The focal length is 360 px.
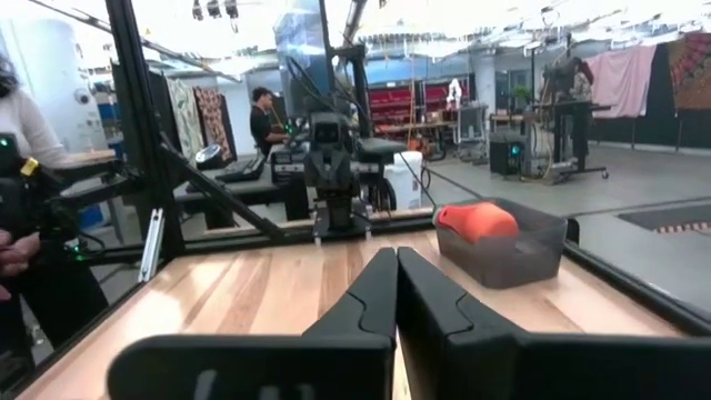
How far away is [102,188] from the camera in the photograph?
30.57 inches

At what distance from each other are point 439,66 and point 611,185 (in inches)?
103.60

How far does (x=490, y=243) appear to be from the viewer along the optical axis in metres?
0.505

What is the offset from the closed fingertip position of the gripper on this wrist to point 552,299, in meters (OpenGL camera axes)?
(0.244, -0.108, -0.365)

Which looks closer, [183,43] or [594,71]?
[183,43]

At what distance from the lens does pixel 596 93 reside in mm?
4719

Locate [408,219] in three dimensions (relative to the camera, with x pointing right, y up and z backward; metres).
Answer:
(0.109, -0.036, -0.821)

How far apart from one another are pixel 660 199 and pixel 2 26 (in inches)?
229.36

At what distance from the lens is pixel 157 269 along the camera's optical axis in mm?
719

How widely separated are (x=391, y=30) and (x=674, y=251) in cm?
398.1

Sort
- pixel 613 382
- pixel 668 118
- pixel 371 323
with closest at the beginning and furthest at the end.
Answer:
pixel 613 382, pixel 371 323, pixel 668 118

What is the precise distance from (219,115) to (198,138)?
0.649 meters

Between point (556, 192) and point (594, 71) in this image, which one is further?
point (594, 71)

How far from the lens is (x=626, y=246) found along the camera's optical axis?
264.5cm

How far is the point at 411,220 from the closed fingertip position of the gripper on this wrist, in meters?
0.712

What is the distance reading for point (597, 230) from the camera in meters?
2.952

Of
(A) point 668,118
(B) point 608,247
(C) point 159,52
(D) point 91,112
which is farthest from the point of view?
(A) point 668,118

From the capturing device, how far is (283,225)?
3.046 ft

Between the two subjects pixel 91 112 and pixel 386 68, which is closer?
pixel 91 112

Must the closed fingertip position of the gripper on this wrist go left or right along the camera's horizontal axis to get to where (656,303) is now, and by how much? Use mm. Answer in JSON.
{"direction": "right", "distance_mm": 344}

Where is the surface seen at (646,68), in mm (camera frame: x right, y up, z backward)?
(3518, 1666, -4401)

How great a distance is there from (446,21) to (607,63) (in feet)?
7.014

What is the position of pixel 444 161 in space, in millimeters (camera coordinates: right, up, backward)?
(1264, 625, -5399)

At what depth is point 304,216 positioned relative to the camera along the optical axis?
1187 mm

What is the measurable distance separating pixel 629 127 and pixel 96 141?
20.732 ft

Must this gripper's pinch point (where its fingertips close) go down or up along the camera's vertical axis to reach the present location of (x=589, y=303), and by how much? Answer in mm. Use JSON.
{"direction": "down", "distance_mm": 110}

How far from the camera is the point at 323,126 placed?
622 millimetres
